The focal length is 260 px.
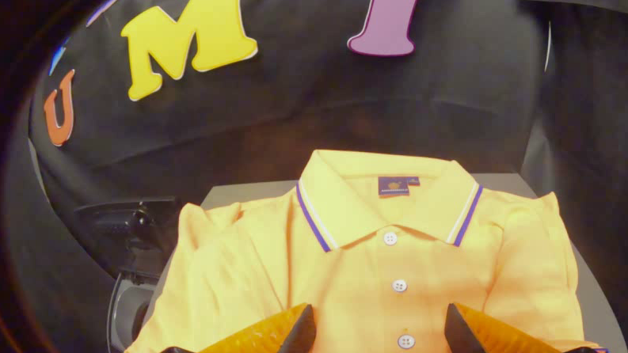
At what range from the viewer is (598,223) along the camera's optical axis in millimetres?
237

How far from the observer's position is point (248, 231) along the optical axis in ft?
0.623

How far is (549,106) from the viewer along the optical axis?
0.353m

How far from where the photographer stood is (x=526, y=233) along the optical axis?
0.421 feet

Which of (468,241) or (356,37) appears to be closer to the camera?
(468,241)

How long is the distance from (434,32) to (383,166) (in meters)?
0.412

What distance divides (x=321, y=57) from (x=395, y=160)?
14.43 inches

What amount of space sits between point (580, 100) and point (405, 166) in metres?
0.438

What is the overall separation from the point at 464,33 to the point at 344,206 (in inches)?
19.34

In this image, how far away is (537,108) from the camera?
15.54 inches

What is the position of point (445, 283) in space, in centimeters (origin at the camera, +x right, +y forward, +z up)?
(7.5, 12.3, -7.3)

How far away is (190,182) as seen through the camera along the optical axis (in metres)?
0.679

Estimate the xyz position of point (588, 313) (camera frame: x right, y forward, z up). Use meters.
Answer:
(0.201, 0.075, -0.115)

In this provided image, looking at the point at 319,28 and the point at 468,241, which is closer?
the point at 468,241

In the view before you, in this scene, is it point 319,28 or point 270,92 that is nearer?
point 319,28

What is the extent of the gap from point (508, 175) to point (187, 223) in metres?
0.343

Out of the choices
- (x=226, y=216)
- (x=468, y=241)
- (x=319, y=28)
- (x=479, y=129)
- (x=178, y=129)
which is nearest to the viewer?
(x=468, y=241)

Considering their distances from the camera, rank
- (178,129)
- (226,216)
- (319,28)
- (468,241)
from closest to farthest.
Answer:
(468,241)
(226,216)
(319,28)
(178,129)

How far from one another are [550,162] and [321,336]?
1.964 ft

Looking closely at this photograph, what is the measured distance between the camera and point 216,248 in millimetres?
178

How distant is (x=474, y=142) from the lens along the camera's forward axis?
50.4 cm

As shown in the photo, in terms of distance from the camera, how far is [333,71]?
487mm

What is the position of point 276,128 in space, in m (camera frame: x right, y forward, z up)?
(-0.090, 0.580, 0.127)
